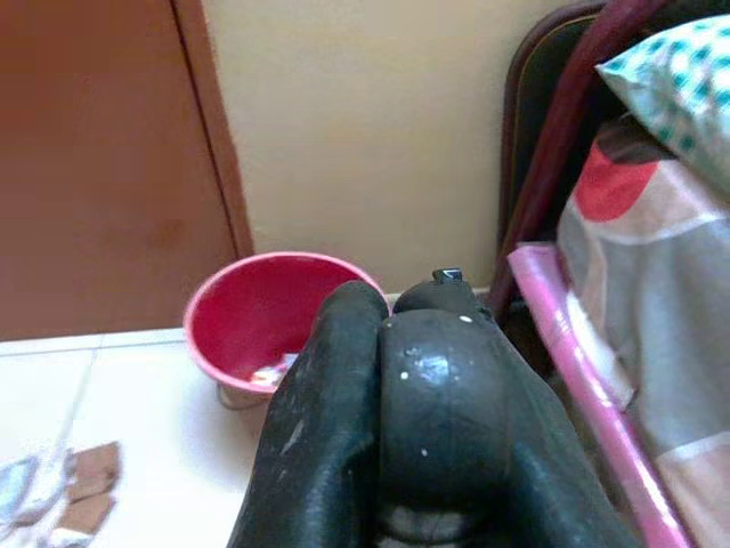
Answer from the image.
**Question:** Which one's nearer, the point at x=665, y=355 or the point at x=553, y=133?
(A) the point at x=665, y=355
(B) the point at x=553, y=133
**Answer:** (A)

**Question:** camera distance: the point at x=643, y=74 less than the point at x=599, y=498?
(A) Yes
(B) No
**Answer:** (B)

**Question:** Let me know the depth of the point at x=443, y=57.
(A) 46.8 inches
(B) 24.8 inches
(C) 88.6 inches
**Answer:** (B)

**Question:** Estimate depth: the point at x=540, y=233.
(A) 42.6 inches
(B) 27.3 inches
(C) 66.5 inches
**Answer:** (B)

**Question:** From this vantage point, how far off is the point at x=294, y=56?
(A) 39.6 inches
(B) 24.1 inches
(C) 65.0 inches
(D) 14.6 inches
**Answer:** (B)

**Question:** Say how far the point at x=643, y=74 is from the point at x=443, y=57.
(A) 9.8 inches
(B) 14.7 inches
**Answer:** (A)

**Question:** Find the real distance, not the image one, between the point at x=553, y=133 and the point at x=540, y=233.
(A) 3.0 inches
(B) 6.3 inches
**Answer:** (B)

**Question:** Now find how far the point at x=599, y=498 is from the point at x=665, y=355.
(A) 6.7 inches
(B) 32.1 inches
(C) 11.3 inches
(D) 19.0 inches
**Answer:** (D)

